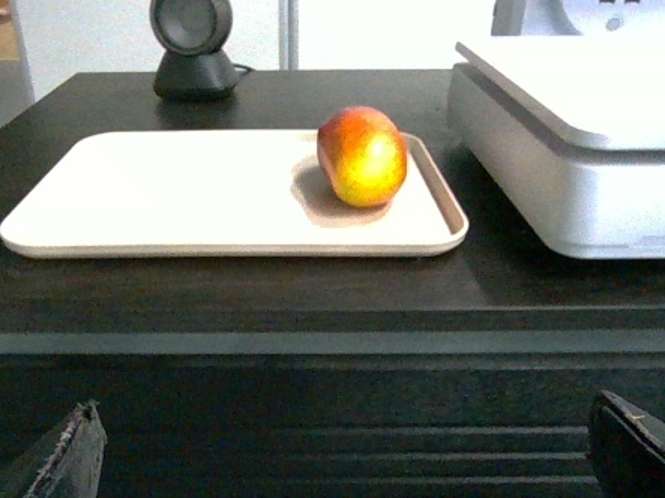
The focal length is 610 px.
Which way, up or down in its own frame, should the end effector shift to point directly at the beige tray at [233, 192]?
The gripper should go down.
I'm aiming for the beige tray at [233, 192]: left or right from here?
That's left.
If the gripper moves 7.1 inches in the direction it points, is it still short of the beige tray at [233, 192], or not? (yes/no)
yes
